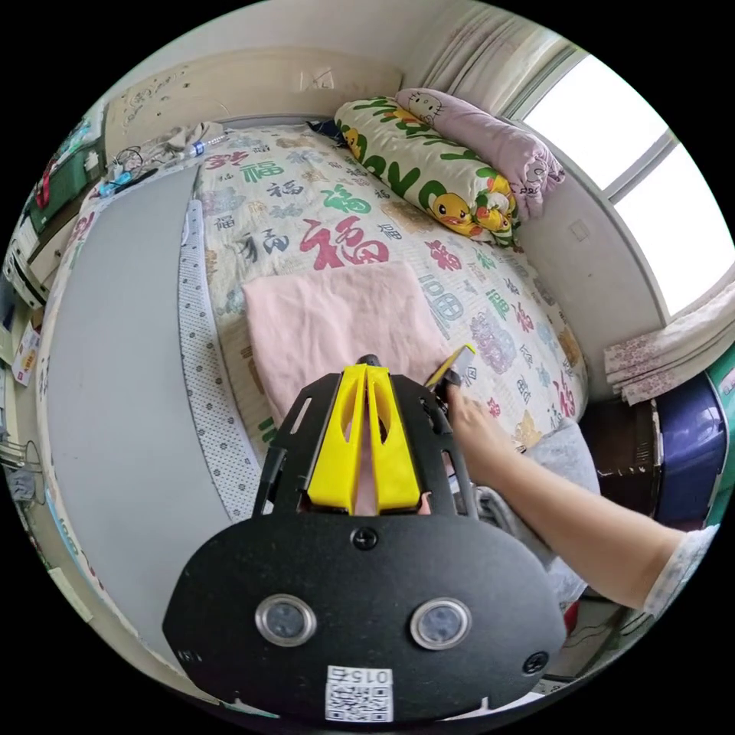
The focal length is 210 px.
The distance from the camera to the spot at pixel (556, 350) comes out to 74.9 centimeters.
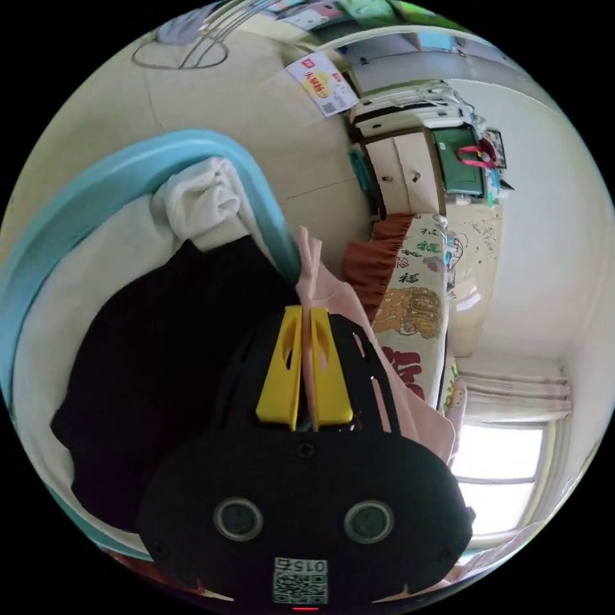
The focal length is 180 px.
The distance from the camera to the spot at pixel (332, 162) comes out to 67.2 centimeters.
